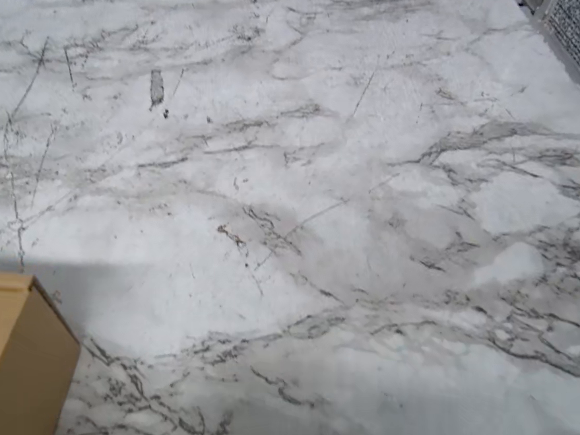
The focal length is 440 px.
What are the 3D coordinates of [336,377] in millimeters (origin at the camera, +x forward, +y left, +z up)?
(187, -19, -64)

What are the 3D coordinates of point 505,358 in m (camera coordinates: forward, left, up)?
(0.196, -0.091, -0.057)

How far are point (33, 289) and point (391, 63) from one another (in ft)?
0.920

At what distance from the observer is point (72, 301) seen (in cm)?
20.5

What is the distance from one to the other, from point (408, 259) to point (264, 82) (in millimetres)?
164

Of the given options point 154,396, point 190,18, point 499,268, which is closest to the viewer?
point 154,396

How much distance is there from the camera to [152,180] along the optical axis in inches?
10.11

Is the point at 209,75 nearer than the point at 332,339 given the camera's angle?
No

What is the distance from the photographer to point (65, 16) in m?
0.378

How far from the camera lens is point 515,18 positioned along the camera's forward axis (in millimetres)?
379

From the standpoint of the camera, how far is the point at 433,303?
0.695 ft

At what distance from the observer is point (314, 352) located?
0.635ft

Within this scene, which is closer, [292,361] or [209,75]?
[292,361]

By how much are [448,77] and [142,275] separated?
0.800ft

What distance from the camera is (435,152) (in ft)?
0.909

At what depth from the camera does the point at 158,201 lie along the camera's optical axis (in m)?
0.247

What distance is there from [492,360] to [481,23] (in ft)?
0.901

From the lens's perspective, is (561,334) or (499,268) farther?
(499,268)

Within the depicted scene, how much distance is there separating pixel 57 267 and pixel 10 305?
75mm

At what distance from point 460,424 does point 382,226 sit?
0.320ft

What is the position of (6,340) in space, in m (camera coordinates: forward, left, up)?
(0.138, 0.095, -0.038)

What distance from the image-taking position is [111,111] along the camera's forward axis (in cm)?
29.7

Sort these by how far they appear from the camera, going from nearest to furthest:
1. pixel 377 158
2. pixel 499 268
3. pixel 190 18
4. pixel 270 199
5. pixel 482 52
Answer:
pixel 499 268, pixel 270 199, pixel 377 158, pixel 482 52, pixel 190 18
